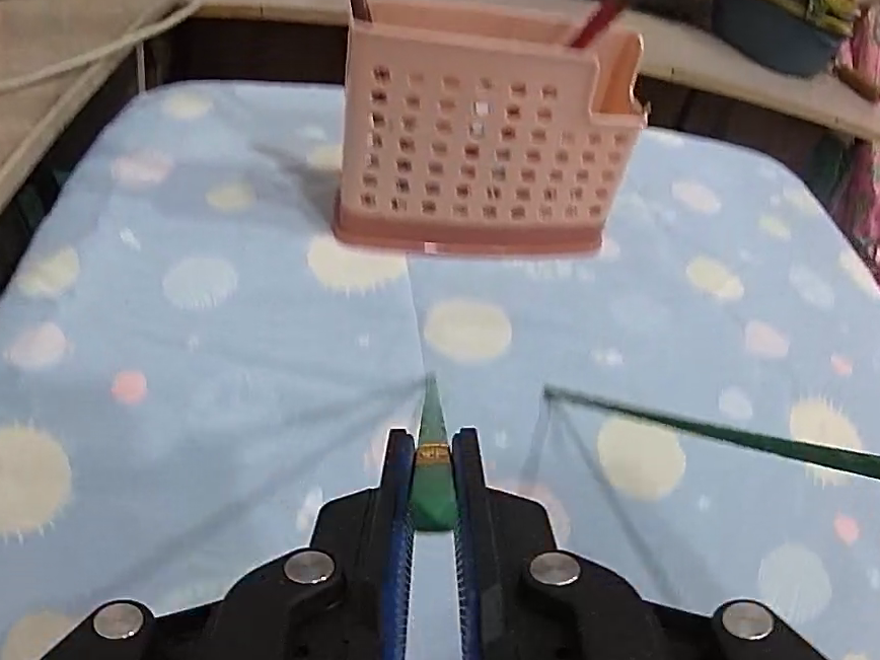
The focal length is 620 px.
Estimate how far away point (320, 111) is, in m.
0.516
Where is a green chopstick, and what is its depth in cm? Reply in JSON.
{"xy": [686, 424], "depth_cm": 32.6}
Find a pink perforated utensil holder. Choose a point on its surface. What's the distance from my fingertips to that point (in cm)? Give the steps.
Where the fingertips would meet: at (432, 445), depth ≈ 13.1 cm
Pink perforated utensil holder: at (490, 136), depth ≈ 35.0 cm
Forward = object depth - fingertip depth = 35.0 - 13.1 = 21.9 cm
Right of the fingertips ≈ 3.3 cm
Down from the fingertips ≈ -11.9 cm
Distance = sqrt(forward^2 + right^2 + down^2) = sqrt(21.9^2 + 3.3^2 + (-11.9)^2) = 25.1 cm
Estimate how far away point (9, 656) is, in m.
0.178
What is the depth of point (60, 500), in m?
0.237
